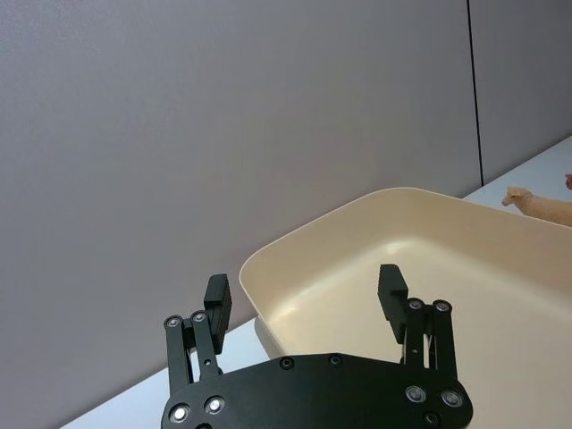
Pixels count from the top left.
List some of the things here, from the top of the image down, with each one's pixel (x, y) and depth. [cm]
- toy sheep: [547, 209]; 37.8 cm
- beige plastic bin: [506, 278]; 35.7 cm

